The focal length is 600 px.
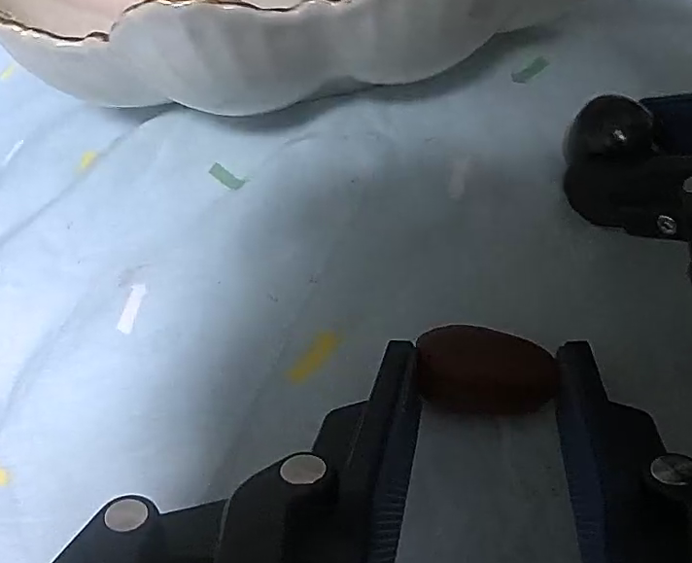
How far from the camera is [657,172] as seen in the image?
4.58 inches

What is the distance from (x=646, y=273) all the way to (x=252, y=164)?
117mm

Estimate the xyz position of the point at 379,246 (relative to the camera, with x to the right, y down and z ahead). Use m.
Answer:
(0.009, -0.009, 0.154)

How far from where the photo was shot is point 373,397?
10.5 centimetres

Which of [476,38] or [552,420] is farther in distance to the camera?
[476,38]

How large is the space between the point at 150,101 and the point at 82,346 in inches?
3.01

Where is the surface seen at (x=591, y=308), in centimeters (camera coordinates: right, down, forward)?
(5.7, 0.7, 13.2)

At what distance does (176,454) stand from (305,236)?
0.066 m

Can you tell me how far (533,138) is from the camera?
16.3 centimetres

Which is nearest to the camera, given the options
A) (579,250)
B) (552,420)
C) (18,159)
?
(552,420)

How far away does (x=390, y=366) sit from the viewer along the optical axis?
0.115 meters

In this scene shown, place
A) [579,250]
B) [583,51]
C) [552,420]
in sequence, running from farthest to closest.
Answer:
[583,51]
[579,250]
[552,420]

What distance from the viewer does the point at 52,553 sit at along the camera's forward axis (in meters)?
0.124

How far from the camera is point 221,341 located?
148 mm

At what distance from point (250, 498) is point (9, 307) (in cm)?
12.7

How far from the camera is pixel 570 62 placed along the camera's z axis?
177 mm

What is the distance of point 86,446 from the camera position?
0.138 m

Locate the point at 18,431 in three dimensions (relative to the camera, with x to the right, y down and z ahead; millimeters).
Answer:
(-91, 42, 143)

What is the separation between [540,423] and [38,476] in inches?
4.91

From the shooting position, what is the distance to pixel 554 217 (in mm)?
148

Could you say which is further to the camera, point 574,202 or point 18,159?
point 18,159

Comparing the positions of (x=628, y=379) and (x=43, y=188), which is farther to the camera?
(x=43, y=188)

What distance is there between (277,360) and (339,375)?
0.053ft
